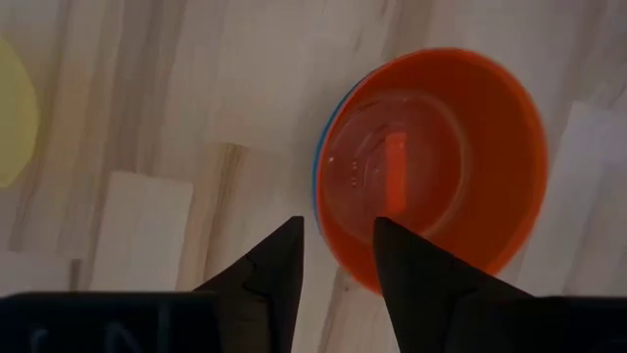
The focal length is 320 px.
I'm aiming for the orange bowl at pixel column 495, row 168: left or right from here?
right
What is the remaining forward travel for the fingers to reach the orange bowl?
74 mm
